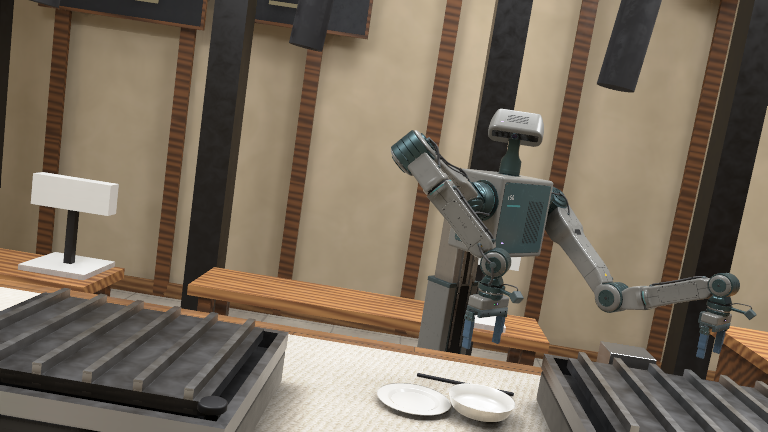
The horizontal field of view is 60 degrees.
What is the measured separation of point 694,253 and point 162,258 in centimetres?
344.8

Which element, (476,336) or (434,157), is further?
(476,336)

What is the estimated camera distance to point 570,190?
4.591 meters

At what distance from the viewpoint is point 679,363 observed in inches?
145.20

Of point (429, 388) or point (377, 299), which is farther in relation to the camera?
point (377, 299)

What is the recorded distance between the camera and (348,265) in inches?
186.83

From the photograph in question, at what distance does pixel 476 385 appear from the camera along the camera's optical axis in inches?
65.65

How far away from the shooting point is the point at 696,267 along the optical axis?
3.616m

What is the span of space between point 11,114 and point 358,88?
8.179ft

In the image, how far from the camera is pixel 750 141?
3.516 meters

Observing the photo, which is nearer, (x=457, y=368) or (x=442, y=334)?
(x=457, y=368)

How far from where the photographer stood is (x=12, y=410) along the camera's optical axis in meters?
1.086

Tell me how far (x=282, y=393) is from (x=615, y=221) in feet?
11.745

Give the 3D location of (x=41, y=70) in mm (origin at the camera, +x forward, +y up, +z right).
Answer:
(4692, 1027, -2418)

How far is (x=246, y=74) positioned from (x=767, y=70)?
2.794m

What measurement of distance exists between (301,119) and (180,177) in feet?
3.135

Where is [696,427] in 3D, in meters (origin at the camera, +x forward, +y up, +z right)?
(1.337, -0.426, 0.629)

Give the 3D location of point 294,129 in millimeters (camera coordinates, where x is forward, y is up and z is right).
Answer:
(4644, 604, -625)

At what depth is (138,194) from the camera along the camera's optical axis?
4.766 m

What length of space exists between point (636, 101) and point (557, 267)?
124.8cm

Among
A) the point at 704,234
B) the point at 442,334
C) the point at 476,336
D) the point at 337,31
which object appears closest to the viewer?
the point at 442,334

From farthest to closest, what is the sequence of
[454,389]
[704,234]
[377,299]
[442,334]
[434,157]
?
1. [704,234]
2. [377,299]
3. [442,334]
4. [434,157]
5. [454,389]

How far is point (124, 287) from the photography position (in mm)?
4756
